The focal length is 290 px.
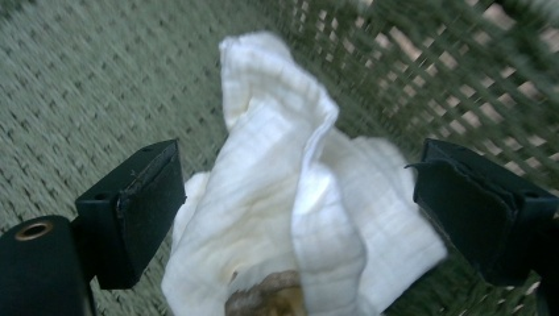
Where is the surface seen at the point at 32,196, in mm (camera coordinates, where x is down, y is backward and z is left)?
(24, -176, 153)

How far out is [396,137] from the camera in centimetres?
18.2

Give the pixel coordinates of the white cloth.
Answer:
(297, 191)

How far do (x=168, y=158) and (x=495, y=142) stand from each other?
13.6 cm

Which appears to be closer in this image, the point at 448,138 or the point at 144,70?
the point at 448,138

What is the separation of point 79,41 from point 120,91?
50 millimetres

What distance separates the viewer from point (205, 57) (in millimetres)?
197

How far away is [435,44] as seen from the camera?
0.379 feet

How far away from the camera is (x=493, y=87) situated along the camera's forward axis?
0.357ft

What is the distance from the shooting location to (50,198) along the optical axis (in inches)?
6.92

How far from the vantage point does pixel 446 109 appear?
0.136 meters

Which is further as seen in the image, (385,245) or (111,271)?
(385,245)

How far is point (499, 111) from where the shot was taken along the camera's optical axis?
11.4cm

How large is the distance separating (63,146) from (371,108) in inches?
7.88

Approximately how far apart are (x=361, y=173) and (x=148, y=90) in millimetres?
148

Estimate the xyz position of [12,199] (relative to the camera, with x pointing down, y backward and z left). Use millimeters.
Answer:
(26, -175, 165)

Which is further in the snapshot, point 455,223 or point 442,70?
point 442,70

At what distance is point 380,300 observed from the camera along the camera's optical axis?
0.148 metres
